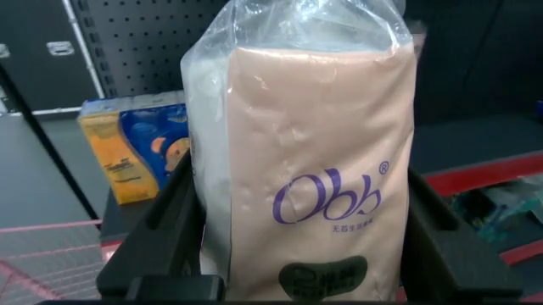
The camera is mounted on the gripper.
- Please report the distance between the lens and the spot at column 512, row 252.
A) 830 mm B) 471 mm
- A) 830 mm
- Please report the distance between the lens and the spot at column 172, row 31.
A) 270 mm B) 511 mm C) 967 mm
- B) 511 mm
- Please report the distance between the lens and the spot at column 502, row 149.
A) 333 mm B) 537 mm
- B) 537 mm
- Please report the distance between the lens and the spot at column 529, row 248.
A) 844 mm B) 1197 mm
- A) 844 mm
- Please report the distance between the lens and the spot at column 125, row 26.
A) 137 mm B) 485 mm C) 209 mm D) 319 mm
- B) 485 mm
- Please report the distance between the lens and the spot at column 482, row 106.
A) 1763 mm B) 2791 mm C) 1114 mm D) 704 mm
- D) 704 mm
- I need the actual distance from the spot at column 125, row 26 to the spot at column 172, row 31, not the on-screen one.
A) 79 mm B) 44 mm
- A) 79 mm
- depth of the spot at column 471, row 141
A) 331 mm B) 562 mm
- B) 562 mm
